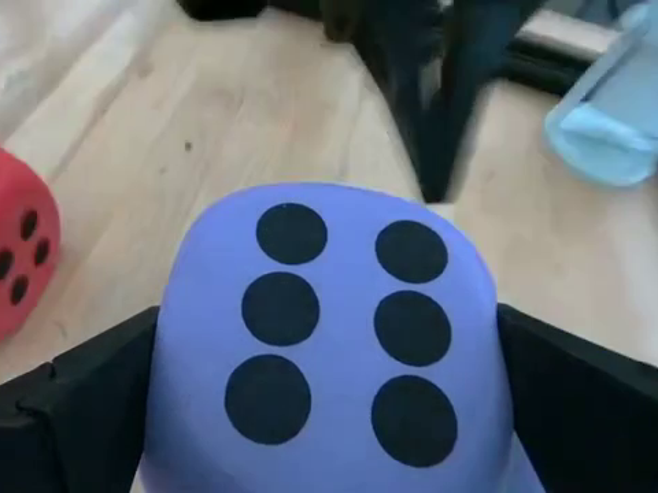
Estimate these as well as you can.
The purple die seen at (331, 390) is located 28 millimetres from the end effector's fingertips.
